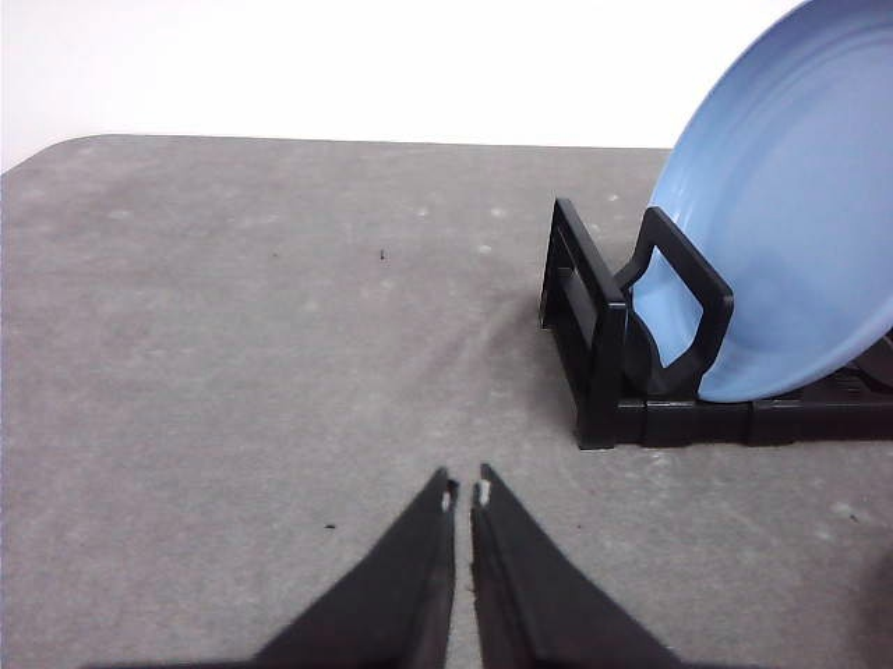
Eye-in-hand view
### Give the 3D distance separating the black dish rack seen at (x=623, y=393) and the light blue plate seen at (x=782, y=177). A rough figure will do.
0.14 m

